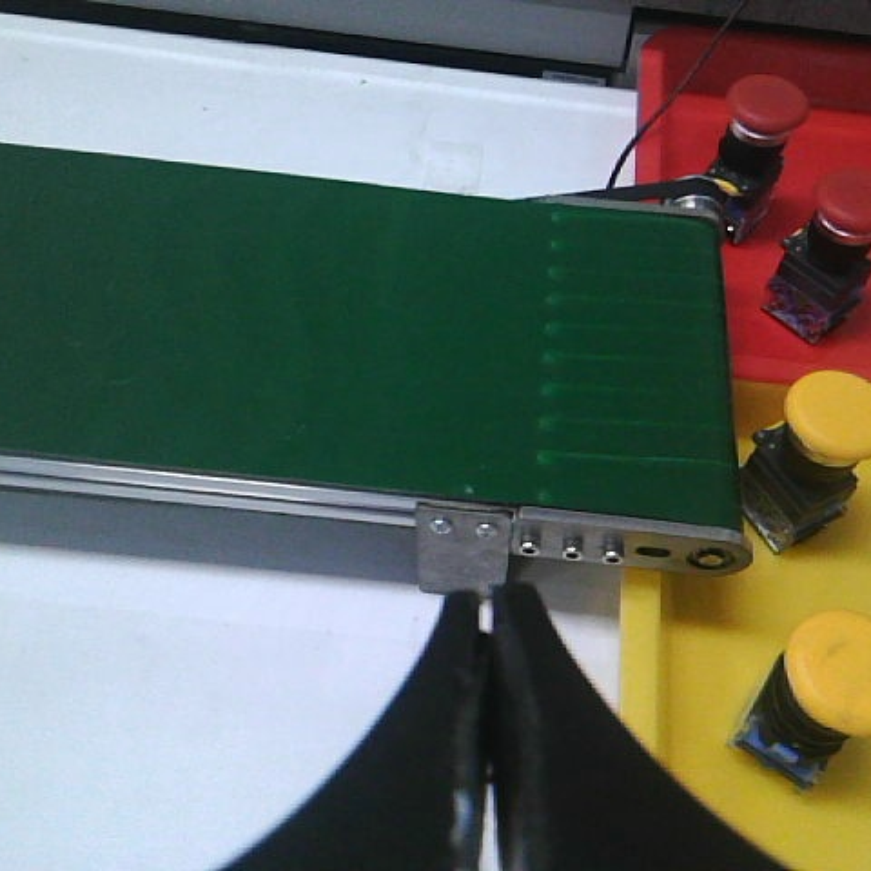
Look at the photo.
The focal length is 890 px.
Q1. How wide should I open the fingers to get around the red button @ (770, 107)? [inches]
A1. Maybe 1.4 in.

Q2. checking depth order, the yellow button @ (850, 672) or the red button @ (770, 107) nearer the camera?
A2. The yellow button is closer to the camera.

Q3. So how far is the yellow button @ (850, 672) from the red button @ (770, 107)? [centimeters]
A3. I'd say 26.4 cm.

